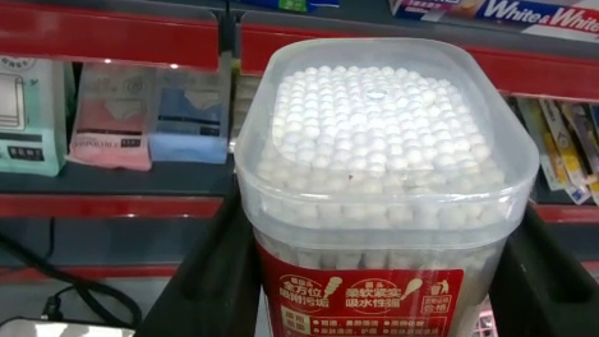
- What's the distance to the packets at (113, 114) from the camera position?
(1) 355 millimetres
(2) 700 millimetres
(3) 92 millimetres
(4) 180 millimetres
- 2
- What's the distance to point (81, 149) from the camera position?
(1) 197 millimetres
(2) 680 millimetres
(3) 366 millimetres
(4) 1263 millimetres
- 2
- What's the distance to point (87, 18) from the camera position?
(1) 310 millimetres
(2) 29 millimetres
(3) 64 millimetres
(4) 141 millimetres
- 1
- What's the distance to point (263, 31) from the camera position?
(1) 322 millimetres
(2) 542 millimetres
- 1
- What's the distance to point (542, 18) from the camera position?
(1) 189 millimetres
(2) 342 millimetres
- 2
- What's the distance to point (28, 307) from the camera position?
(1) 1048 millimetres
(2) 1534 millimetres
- 1
